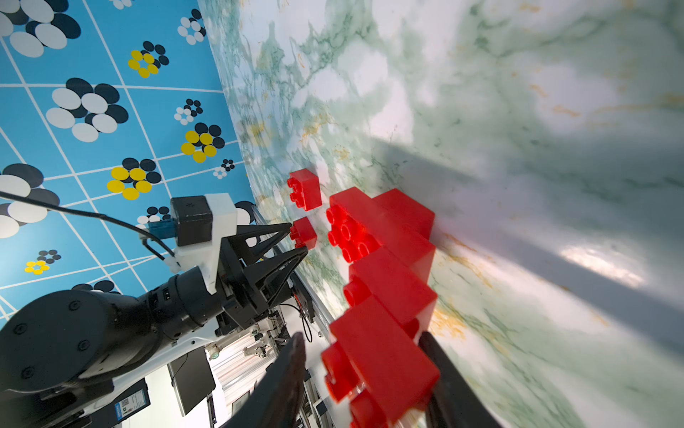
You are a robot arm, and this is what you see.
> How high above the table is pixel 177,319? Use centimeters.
16 cm
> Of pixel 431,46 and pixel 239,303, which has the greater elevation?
pixel 239,303
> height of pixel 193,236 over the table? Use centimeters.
11 cm
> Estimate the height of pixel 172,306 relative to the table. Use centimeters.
16 cm
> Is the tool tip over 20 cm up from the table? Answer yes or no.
no
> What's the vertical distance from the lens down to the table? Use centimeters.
10 cm
